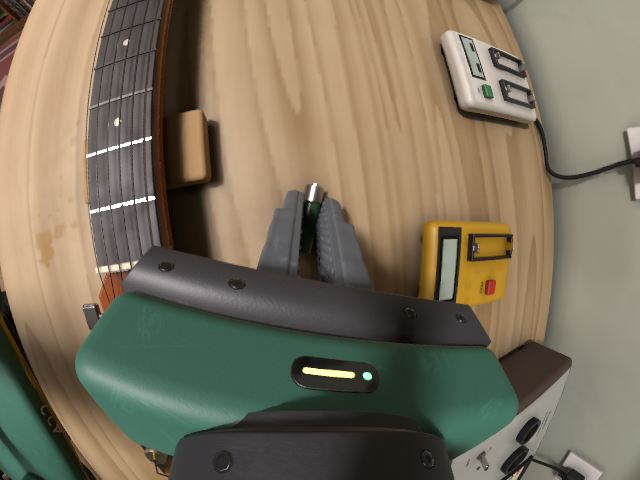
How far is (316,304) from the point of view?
0.226 feet

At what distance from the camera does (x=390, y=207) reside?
210 mm

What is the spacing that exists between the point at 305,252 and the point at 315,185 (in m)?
0.047

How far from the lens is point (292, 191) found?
0.564 feet

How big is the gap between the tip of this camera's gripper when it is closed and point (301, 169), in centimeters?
3.3

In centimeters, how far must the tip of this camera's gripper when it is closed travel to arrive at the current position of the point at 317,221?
0.9

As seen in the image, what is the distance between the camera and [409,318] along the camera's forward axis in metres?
0.072

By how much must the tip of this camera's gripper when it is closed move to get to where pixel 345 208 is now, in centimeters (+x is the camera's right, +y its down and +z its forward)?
(2.6, -0.3, 1.7)

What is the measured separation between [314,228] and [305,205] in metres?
0.017

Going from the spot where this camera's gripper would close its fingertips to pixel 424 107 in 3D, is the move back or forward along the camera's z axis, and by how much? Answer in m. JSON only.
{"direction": "forward", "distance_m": 0.026}

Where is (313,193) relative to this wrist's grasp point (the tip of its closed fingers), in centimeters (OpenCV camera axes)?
(0.2, -1.1, -0.3)

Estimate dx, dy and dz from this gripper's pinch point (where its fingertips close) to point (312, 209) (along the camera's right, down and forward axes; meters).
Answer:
(0.002, 0.000, -0.003)

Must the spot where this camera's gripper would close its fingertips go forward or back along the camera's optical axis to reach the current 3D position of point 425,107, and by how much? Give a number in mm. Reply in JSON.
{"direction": "forward", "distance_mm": 26}

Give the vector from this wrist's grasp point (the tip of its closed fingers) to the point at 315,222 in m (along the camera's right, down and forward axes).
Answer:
(0.004, 0.008, 0.001)

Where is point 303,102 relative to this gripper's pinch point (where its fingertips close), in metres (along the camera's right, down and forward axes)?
(-0.006, -0.085, 0.002)

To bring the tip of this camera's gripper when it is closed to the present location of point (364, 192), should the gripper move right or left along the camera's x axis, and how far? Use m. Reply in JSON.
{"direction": "right", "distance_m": 0.041}

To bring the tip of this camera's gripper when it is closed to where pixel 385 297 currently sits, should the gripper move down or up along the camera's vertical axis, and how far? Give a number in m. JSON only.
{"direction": "down", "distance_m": 0.038}

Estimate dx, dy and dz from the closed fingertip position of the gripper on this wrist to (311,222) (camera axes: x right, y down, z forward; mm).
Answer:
(1, 9, -2)

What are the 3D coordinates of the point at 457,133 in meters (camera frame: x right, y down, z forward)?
(0.133, -0.103, 0.221)
